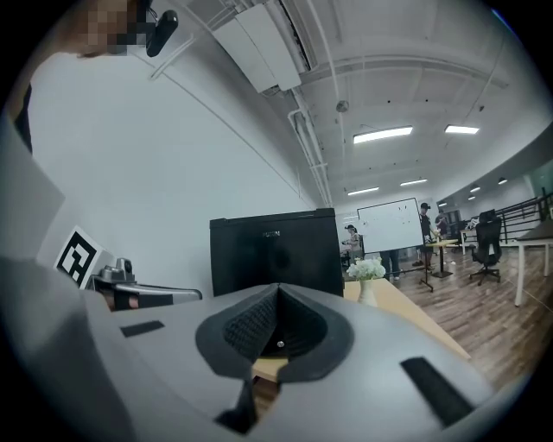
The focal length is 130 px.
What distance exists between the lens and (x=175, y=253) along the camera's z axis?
1.634ft

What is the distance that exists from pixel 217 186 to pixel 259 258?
2.144ft

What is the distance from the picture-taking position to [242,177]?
3.500 ft

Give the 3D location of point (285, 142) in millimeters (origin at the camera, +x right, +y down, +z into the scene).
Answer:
(147, -1684, 2549)

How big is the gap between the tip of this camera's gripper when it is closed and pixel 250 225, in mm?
294

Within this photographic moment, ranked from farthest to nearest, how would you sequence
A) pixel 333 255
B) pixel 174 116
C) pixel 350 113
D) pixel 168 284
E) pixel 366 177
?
pixel 366 177 → pixel 350 113 → pixel 174 116 → pixel 168 284 → pixel 333 255

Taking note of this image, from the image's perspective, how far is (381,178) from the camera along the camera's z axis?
14.318 feet

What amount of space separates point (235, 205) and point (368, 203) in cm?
525.3

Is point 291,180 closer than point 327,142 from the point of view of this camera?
Yes

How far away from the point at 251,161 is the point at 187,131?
680 millimetres

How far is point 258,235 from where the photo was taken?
0.38m

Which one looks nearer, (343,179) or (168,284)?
(168,284)

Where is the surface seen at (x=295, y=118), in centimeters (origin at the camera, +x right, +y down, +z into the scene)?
(24.5, -153.0, 166.1)

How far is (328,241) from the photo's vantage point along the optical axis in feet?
1.22

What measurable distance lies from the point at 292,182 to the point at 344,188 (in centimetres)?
347.4

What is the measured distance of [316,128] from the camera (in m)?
2.61

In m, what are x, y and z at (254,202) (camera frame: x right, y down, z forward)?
(-0.222, -0.165, 1.175)

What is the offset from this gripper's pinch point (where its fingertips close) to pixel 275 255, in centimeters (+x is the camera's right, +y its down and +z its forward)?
(-0.3, 5.0, 26.2)

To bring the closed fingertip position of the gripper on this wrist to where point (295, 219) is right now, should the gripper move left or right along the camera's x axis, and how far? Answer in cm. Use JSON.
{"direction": "right", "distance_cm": 5.6}

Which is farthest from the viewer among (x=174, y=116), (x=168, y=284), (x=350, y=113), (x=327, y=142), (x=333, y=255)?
(x=327, y=142)

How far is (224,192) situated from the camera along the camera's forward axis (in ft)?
2.80

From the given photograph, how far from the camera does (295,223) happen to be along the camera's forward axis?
0.38 metres

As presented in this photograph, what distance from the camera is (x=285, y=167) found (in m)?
2.25

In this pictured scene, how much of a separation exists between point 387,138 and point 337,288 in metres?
4.43

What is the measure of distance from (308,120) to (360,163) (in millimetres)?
3354

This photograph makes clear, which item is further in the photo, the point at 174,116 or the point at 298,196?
the point at 298,196

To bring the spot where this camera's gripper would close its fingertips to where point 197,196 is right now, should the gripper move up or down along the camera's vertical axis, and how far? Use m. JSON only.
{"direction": "up", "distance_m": 0.188}
